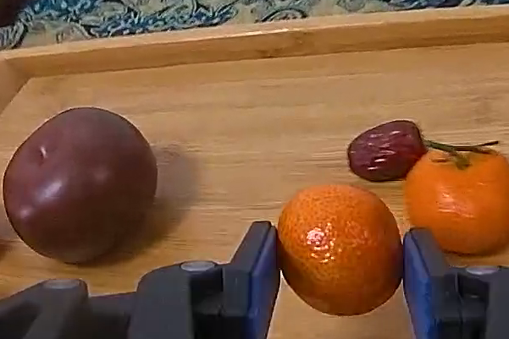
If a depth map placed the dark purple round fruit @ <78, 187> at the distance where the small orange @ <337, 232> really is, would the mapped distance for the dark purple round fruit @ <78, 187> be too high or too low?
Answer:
too low
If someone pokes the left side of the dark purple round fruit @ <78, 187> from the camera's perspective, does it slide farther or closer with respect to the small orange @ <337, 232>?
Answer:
closer
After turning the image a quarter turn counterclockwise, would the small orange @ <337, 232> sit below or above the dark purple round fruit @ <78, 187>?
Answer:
above
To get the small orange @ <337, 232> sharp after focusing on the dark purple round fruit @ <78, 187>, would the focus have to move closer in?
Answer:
yes
